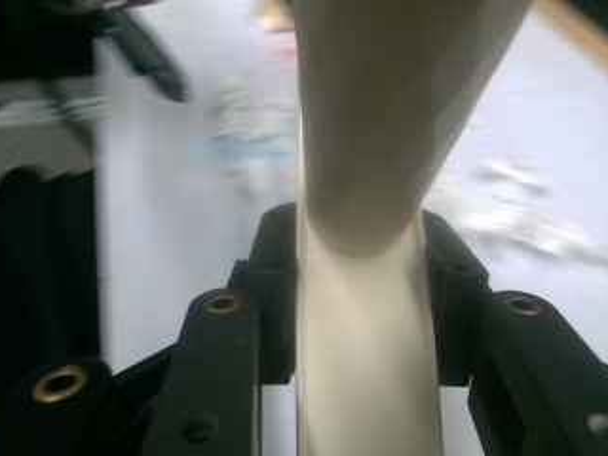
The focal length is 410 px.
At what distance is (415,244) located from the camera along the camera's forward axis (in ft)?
0.30

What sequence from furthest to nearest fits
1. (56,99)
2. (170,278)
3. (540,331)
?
1. (56,99)
2. (170,278)
3. (540,331)

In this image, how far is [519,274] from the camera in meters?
0.26

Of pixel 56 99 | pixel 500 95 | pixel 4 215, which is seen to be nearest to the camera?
pixel 4 215

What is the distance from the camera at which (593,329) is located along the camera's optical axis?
9.49 inches

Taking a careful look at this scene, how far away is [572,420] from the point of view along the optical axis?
0.05m

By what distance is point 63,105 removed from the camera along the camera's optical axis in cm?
133.4

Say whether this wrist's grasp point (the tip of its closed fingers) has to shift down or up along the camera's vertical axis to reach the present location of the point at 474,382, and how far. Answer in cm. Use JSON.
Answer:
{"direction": "down", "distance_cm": 2.3}

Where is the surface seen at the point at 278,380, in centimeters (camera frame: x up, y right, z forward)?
(-2.9, -0.5, 8.0)

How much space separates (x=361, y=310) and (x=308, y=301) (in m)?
0.01

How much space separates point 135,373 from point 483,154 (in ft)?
1.06

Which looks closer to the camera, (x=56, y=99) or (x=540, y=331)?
(x=540, y=331)

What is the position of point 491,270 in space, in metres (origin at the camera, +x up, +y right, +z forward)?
(-0.027, 0.120, 0.259)

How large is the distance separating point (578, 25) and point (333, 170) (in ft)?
2.02

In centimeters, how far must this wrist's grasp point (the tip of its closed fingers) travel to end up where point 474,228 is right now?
19.8

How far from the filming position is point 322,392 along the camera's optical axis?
0.242ft

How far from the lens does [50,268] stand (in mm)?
293

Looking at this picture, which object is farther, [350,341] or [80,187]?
[80,187]

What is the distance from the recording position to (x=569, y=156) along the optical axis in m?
0.34

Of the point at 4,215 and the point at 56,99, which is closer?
the point at 4,215

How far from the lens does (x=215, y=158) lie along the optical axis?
297mm

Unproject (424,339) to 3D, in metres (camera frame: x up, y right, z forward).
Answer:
(-0.021, 0.023, 0.079)

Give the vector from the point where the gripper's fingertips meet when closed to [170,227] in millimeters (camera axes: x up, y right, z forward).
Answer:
(7, -95, 146)

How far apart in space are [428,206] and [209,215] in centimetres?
14.9

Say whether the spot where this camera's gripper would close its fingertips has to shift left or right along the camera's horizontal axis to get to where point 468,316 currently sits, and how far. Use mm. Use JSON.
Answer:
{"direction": "right", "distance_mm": 20}

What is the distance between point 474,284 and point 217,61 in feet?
1.15

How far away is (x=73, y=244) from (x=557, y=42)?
1.740 feet
